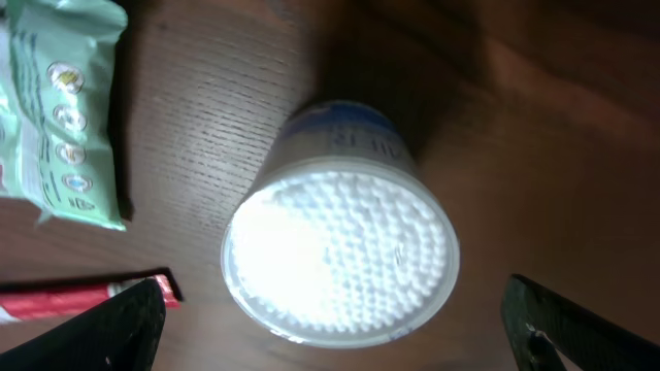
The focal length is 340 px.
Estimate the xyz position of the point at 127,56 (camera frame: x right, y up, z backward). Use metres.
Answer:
(-0.096, 0.062, -0.160)

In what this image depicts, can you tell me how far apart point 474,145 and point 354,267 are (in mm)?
105

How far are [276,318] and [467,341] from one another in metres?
0.192

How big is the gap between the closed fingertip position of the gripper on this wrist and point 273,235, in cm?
2.8

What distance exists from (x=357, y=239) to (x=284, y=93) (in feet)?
0.301

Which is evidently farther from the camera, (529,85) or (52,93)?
(529,85)

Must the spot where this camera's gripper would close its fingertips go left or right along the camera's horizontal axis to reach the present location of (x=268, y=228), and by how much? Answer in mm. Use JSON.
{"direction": "left", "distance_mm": 18}

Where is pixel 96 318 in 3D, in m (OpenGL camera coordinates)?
(-0.048, -0.028, -0.069)

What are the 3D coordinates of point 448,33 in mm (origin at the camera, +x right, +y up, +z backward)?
(55, 68, -150)

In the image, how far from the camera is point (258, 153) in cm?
18.3

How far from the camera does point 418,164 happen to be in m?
0.182

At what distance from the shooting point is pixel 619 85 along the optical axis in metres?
0.158

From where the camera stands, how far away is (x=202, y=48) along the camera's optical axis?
0.517 feet

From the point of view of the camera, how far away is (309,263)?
112 mm

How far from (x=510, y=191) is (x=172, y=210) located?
0.653 ft

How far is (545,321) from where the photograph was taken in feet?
0.252

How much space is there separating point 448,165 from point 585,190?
80mm

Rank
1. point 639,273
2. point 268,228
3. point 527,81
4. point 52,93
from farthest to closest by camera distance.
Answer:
point 639,273
point 527,81
point 52,93
point 268,228

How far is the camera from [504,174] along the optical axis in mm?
183

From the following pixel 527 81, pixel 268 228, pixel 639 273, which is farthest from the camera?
pixel 639 273

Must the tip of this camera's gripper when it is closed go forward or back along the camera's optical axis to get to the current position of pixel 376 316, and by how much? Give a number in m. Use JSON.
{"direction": "forward", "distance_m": 0.028}

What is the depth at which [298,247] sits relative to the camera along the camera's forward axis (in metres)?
0.110

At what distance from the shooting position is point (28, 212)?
0.208 m

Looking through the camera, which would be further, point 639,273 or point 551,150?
point 639,273

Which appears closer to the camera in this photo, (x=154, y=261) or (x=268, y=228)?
(x=268, y=228)

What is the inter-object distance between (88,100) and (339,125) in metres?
0.110

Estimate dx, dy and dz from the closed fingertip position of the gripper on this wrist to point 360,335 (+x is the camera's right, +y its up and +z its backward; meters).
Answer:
(0.013, -0.022, -0.031)
